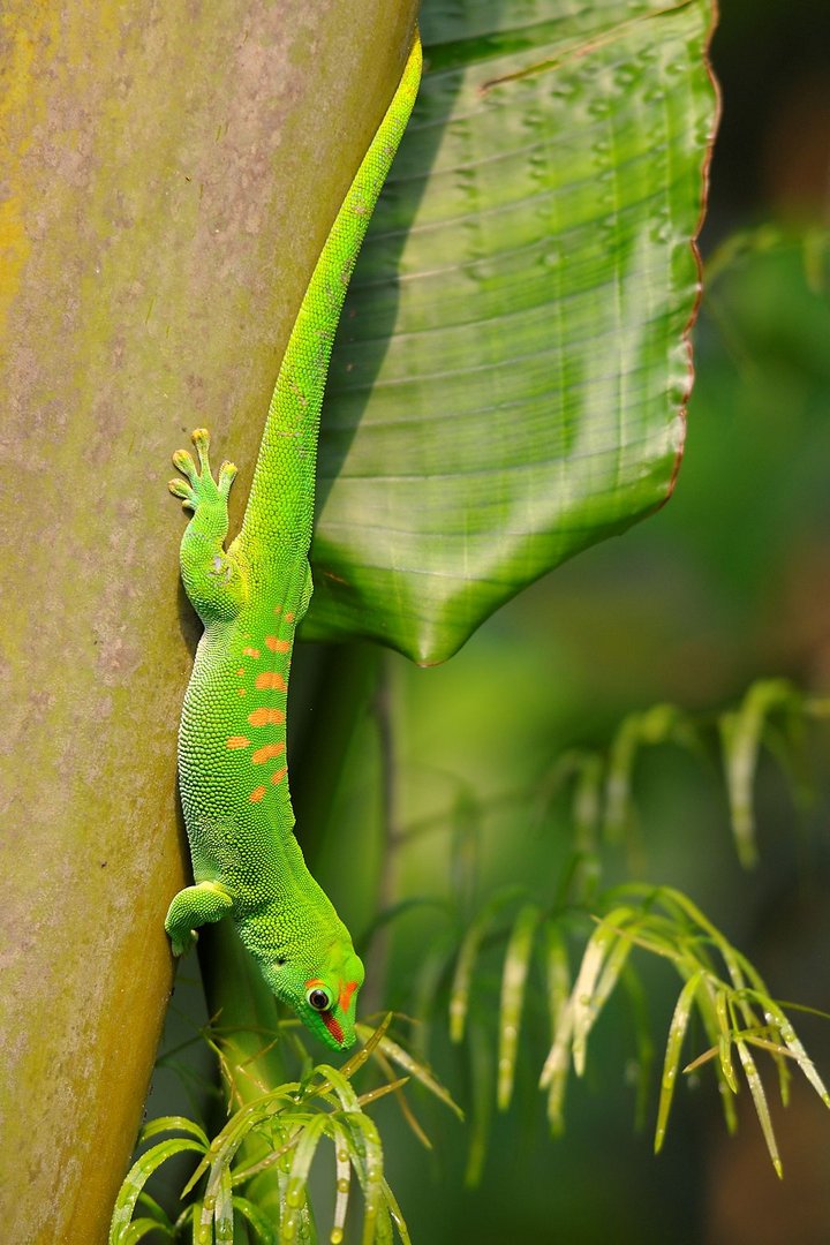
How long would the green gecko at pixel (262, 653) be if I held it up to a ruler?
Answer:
22.3 centimetres
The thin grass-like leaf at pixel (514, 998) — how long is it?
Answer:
5.3 centimetres
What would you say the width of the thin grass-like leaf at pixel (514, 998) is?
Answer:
0.5 centimetres
